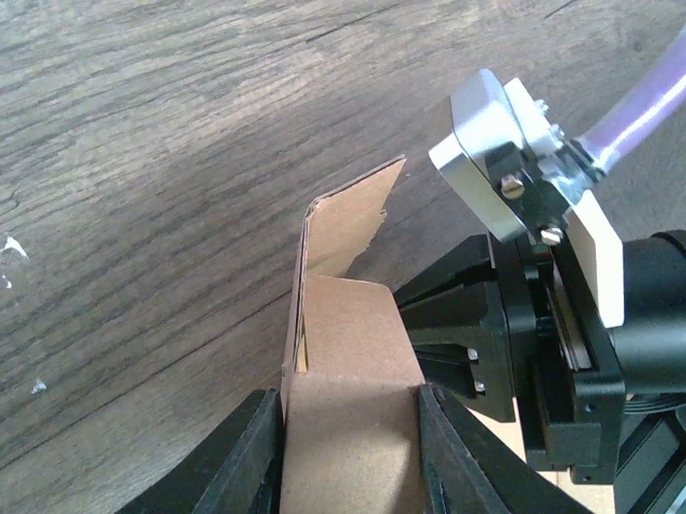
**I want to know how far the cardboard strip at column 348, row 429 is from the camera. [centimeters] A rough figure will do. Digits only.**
8

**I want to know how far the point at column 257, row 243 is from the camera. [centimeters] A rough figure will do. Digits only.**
22

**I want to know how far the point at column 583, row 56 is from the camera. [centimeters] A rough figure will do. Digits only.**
32

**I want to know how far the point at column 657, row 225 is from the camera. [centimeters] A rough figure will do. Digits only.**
31

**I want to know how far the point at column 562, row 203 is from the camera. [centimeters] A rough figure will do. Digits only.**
10

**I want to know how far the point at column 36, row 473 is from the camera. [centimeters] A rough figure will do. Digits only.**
18

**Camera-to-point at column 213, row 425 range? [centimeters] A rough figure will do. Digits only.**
20

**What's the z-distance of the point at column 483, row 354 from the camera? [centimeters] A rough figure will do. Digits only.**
15

